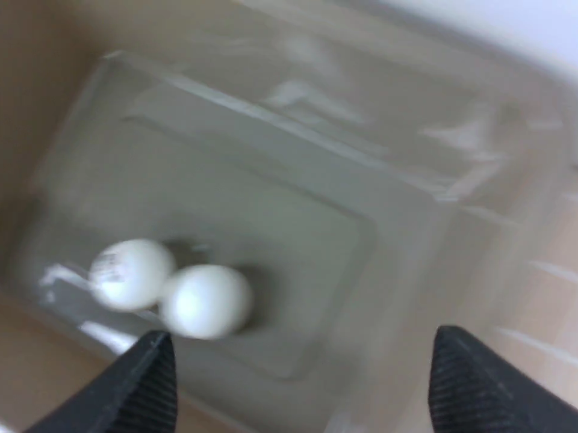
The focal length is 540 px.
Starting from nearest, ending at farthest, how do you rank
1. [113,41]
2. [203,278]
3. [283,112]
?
[203,278] → [283,112] → [113,41]

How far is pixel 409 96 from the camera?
0.853ft

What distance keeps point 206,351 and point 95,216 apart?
4.19 inches

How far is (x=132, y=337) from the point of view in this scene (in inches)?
12.38

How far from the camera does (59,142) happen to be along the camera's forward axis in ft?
1.13

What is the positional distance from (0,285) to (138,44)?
6.71 inches

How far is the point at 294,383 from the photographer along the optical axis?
0.968ft

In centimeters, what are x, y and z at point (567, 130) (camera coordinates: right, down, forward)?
(10.3, -3.2, 20.5)

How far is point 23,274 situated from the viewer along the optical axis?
33.2 centimetres

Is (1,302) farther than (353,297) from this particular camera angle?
Yes

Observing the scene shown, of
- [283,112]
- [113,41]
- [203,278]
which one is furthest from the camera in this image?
[113,41]

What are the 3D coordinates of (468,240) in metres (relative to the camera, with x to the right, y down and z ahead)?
(0.082, 0.011, 0.250)

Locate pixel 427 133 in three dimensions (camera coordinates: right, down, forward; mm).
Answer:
(72, -43, 287)

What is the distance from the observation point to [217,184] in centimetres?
32.0

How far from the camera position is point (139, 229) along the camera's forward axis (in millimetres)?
323

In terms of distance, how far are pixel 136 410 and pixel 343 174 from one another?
0.759ft

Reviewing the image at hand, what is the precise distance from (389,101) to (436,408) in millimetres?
188

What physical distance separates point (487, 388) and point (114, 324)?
0.876 feet

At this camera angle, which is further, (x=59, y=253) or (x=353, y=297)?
(x=59, y=253)

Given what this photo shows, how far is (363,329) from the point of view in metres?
0.29

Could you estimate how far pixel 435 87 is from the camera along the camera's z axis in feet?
0.78

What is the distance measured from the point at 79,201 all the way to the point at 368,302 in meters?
0.18
